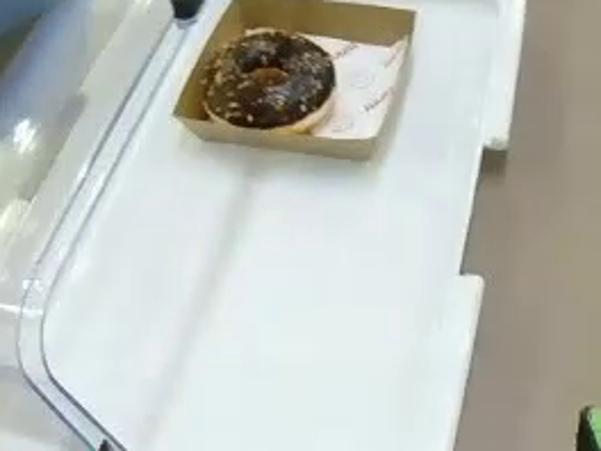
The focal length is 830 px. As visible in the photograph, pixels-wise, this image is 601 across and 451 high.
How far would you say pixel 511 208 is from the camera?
50.4cm

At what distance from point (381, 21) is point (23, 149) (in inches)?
12.77

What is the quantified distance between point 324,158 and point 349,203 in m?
0.041

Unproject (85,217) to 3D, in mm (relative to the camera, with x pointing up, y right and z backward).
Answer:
(3, -81, -302)

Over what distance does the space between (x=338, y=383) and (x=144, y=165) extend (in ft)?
0.694

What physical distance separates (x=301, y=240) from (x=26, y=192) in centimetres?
21.2

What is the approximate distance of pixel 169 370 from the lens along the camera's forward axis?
457mm

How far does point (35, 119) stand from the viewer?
34.9 centimetres

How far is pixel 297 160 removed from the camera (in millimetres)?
538

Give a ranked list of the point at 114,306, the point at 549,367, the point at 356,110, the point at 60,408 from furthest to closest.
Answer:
the point at 356,110, the point at 114,306, the point at 549,367, the point at 60,408

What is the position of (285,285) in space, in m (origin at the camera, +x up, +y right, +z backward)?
(-0.035, -0.009, -0.482)

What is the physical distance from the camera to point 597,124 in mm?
537

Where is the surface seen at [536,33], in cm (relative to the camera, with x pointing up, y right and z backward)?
(14.4, 17.8, -59.5)

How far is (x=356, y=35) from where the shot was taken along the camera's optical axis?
1.953ft

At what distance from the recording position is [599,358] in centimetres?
43.8

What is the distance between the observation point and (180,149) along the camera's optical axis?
0.557 metres

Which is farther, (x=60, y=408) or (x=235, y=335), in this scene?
(x=235, y=335)

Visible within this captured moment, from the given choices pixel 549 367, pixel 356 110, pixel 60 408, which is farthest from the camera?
pixel 356 110

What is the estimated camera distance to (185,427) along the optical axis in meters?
0.435

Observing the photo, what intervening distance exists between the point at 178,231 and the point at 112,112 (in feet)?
0.632

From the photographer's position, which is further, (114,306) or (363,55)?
(363,55)
